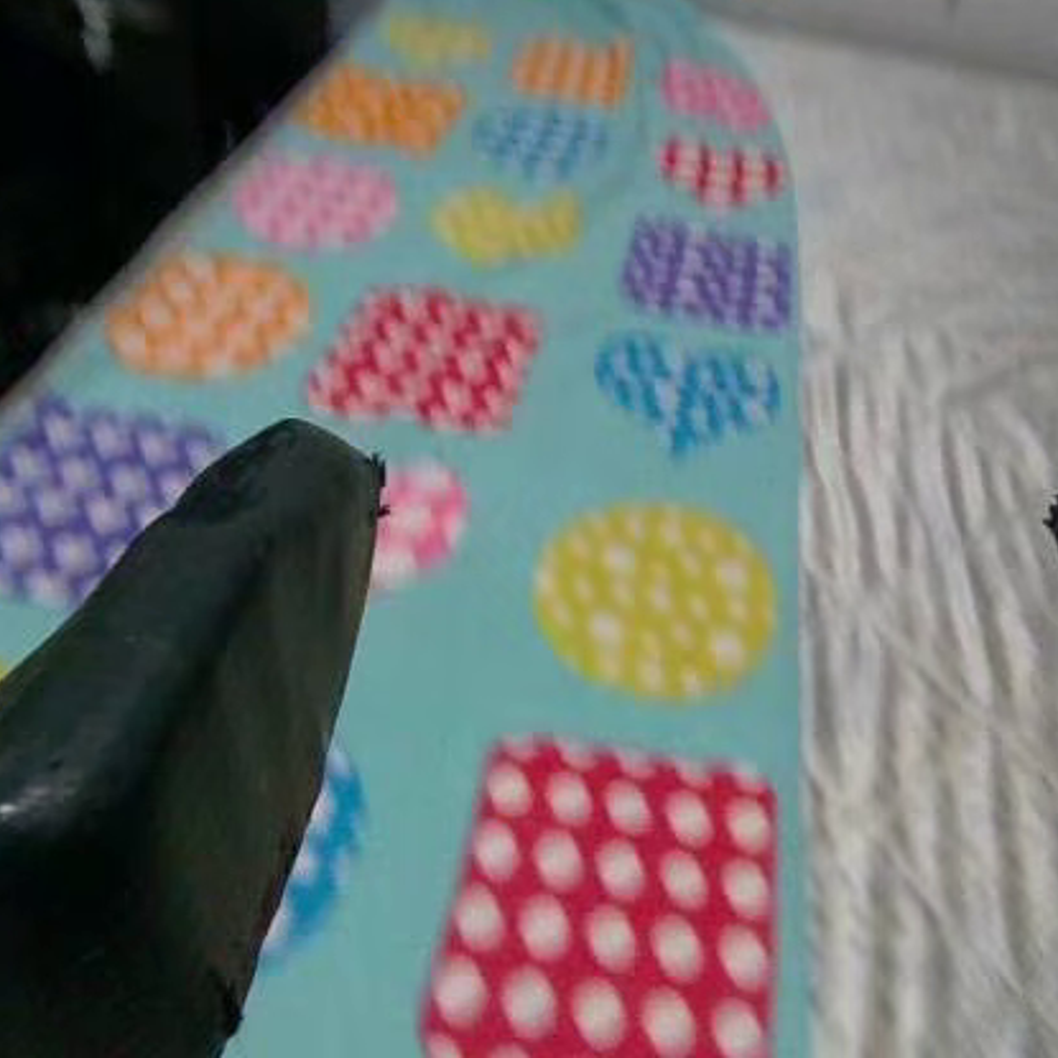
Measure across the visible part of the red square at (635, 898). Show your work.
Real span ≈ 13.4 cm
Endpoints: (455, 898), (773, 898)
Span in the image = 773 − 455 = 318 px
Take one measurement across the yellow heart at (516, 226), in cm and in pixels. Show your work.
Real span ≈ 11.1 cm
Endpoints: (437, 226), (577, 226)
Span in the image = 577 − 437 = 140 px
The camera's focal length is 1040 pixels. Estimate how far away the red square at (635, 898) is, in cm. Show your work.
Distance = focal length × real span / span in the image = 1040 × 13.4 / 318 = 43.8 cm
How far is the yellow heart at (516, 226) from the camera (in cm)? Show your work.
Distance = focal length × real span / span in the image = 1040 × 11.1 / 140 = 82.5 cm
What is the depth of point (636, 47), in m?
1.098
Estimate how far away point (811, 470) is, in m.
0.656
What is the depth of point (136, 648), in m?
0.061
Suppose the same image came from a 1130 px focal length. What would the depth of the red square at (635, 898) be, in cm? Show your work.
Distance = focal length × real span / span in the image = 1130 × 13.4 / 318 = 47.6 cm
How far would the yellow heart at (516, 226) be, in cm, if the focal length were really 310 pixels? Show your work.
Distance = focal length × real span / span in the image = 310 × 11.1 / 140 = 24.6 cm
